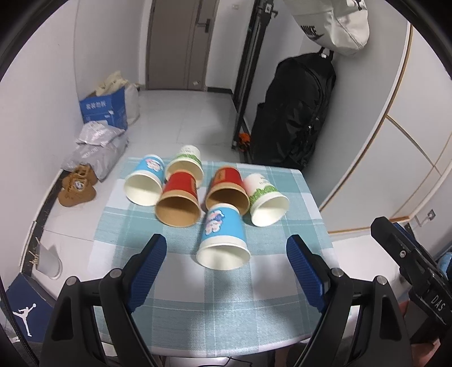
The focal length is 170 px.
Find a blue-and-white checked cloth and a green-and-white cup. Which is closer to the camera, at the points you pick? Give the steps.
Blue-and-white checked cloth: pixel (277, 181), depth ~ 39.2 cm
Green-and-white cup: pixel (265, 199), depth ~ 25.9 cm
Comparison: 25.9 < 39.2
Closer: green-and-white cup
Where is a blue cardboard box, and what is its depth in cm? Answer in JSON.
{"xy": [104, 109], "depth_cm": 83.8}
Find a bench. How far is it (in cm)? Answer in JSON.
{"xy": [198, 310], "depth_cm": 18.9}
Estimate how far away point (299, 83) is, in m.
0.373
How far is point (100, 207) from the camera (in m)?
0.694
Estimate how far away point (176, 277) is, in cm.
21.7
